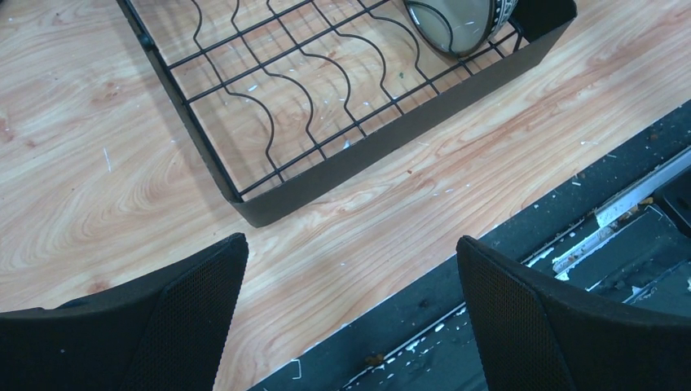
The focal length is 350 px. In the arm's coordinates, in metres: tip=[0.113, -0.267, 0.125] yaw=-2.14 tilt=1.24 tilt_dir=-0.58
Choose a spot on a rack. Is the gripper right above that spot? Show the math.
Rack: at (308, 81)
Where the gripper would land: (345, 281)
Gap right in the image ~ -0.038 m
Gap up in the image ~ 0.172 m
Image right, in the arm's axes = (cos(yaw), sin(yaw)) = (cos(-2.14), sin(-2.14)) = (-0.539, -0.842)
Image up, in the arm's axes = (-sin(yaw), cos(yaw)) = (0.842, -0.539)
Move = gap right * image right + gap up * image up = -0.038 * (-0.539, -0.842) + 0.172 * (0.842, -0.539) = (0.165, -0.061) m
Goal = tip + move = (0.113, -0.267) + (0.165, -0.061) = (0.278, -0.328) m
Distance to move = sqrt(0.165**2 + (-0.061)**2) = 0.176 m
Lined up (within 0.02 m)? 0.176 >= 0.02, so no
